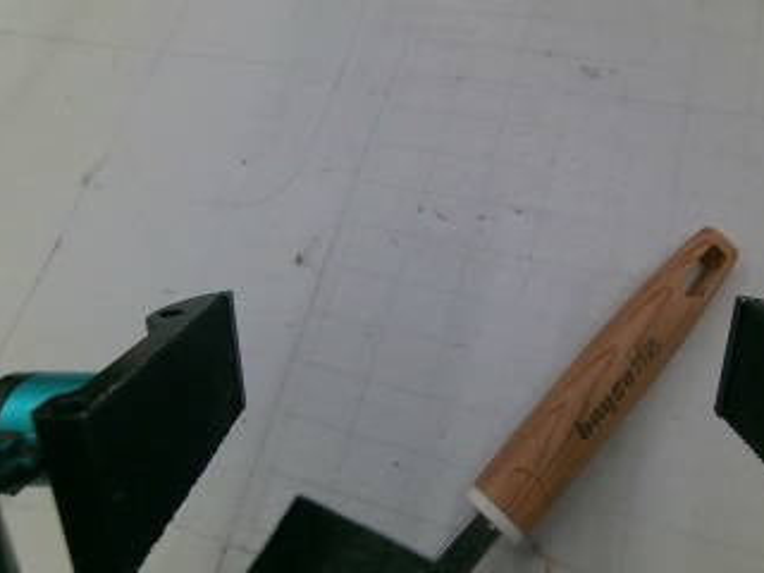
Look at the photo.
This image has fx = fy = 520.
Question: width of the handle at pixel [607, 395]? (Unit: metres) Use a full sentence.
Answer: The handle at pixel [607, 395] is approximately 0.022 metres in width.

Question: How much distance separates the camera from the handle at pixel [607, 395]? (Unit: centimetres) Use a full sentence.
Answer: The estimated depth of the handle at pixel [607, 395] from the camera is 15.5 centimetres.

